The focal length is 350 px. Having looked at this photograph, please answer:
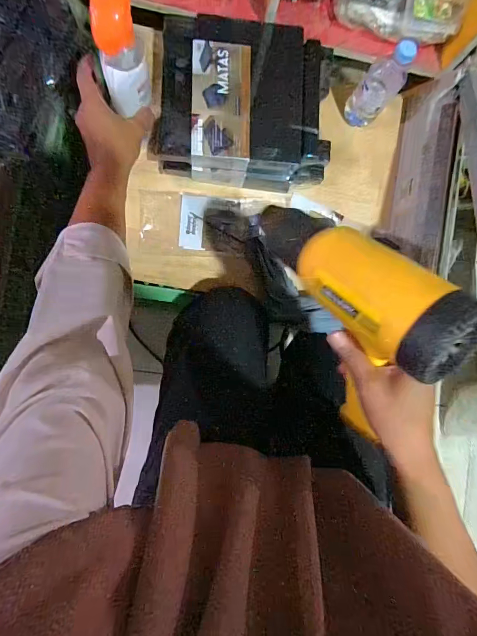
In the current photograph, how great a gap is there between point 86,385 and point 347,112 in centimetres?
58.9

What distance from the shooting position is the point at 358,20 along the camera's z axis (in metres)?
0.541

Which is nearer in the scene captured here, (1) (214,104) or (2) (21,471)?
(2) (21,471)

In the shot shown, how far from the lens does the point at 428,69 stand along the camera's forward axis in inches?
22.81

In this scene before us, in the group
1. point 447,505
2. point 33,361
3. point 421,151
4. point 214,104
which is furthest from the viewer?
point 421,151

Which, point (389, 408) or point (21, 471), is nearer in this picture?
point (21, 471)

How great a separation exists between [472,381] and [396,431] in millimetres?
810

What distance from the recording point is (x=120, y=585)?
163 millimetres

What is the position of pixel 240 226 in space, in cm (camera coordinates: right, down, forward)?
(0.3, -14.3, 55.4)

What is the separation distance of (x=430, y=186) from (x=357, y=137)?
15.4cm

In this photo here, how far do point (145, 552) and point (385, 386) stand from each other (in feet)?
0.698

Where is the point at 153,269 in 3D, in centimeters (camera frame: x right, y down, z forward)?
(-13.6, -7.7, 56.0)

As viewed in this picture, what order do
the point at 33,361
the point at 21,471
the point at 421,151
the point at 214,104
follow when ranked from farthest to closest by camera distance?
the point at 421,151 > the point at 214,104 > the point at 33,361 > the point at 21,471

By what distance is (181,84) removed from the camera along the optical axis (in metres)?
0.532

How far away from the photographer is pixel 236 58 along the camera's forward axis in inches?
19.75

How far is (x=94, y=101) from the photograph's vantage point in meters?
0.411

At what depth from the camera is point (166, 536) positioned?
21.2cm

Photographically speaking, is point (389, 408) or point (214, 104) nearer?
point (389, 408)

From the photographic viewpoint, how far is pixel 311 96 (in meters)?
0.518

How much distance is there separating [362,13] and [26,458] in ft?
2.331

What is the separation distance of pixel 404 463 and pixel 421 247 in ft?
1.175

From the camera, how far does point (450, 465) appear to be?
101.1 centimetres

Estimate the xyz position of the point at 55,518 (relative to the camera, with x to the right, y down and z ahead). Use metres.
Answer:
(-0.095, 0.105, 0.184)
